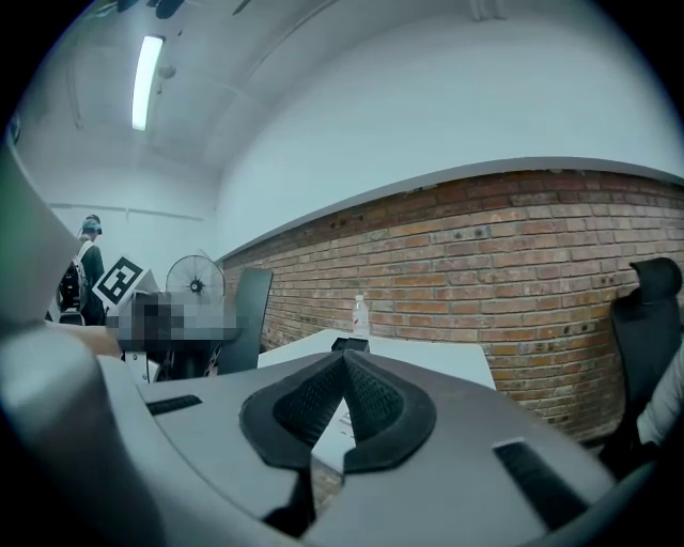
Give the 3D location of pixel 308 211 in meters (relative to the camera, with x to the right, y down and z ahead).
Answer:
(-0.200, -0.353, 0.879)

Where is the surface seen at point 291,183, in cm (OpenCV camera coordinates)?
(-35.2, -60.6, 98.5)

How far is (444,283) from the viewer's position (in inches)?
24.05

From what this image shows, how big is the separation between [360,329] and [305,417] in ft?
2.027

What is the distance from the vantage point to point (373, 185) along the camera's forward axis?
2.124 feet

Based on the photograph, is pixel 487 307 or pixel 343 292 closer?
pixel 487 307

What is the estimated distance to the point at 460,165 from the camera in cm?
44.3

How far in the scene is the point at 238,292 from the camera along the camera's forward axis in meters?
0.200

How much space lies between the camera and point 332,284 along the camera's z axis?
955 millimetres

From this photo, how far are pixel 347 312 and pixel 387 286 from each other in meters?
0.276

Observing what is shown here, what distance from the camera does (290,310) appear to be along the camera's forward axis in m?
1.202

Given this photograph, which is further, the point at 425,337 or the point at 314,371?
the point at 425,337

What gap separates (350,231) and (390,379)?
2.844 feet

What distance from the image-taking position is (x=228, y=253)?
1769mm

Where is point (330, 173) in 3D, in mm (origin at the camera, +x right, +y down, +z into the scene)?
(-67, -531, 785)

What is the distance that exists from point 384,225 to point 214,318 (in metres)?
0.768

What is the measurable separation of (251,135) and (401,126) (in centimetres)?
214.5

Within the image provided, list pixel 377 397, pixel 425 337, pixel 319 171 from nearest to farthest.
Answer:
pixel 377 397 < pixel 425 337 < pixel 319 171

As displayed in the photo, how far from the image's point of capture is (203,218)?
214.3cm

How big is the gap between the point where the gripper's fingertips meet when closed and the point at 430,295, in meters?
0.659

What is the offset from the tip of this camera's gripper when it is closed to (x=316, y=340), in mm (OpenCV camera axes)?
(-129, 296, 682)

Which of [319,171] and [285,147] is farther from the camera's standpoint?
[285,147]

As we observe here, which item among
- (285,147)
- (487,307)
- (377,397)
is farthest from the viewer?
(285,147)

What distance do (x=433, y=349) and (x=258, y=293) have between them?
0.660 meters

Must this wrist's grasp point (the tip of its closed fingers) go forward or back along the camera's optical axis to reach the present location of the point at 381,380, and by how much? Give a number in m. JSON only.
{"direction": "back", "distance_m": 0.036}

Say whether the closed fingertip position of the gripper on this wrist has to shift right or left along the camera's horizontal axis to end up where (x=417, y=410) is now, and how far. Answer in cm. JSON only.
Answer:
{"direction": "right", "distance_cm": 3.5}

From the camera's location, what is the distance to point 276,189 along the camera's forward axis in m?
1.090
